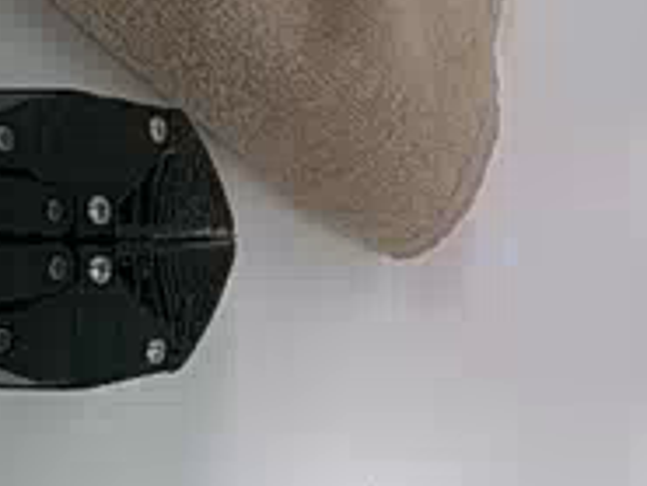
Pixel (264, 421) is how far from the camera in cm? Around 24.3 cm
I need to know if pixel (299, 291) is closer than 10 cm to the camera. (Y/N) N
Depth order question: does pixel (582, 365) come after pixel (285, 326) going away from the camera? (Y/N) Y
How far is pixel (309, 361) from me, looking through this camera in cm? Around 25.6 cm
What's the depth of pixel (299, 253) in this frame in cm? Around 26.2 cm
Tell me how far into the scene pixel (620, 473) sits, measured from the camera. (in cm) Around 33.8 cm
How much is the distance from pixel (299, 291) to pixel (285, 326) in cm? Around 1.3 cm
